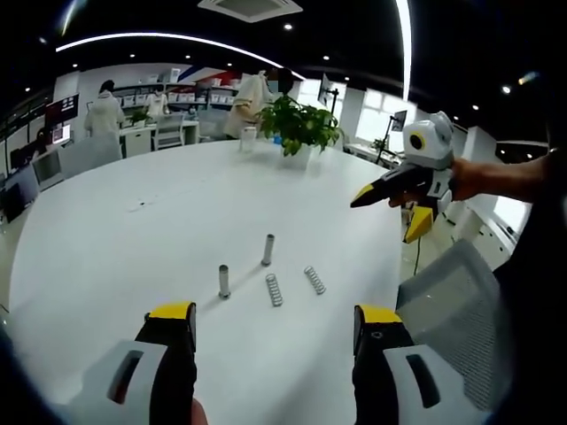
Is the point at column 397, row 101 nearer than 200 cm to the camera or not?
A: No B: Yes

A

how far away is the point at column 304, row 88 from the camera in this shot
A: 502.1 cm B: 302.0 cm

A

Calculate the distance from the point at column 242, row 357 to the point at column 306, row 97.
A: 654.0 cm B: 211.5 cm C: 308.2 cm D: 448.9 cm

A

Are the camera and the point at column 234, row 182 separated by more than 30 cm?
A: No B: Yes

B

Is the point at column 306, row 97 in excess of 200 cm from the lens?
A: Yes B: No

A

